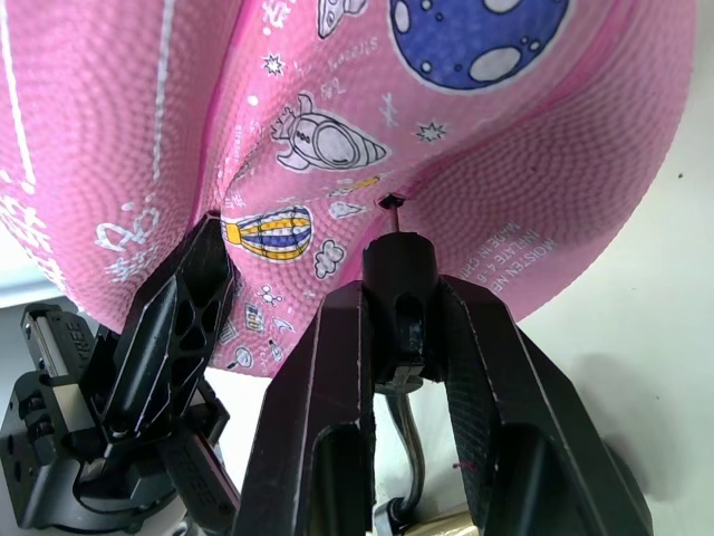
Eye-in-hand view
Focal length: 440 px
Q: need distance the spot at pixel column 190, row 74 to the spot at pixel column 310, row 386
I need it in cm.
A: 5.6
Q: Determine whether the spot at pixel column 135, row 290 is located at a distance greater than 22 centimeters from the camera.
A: No
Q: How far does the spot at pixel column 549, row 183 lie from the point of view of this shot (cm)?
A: 8.6
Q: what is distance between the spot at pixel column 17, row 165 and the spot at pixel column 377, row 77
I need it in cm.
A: 6.9
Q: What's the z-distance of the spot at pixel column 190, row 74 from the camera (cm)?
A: 7.4
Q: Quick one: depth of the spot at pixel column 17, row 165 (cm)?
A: 8.0
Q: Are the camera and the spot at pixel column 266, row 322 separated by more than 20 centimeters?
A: No
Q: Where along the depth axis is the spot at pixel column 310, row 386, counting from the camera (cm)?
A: 6.5
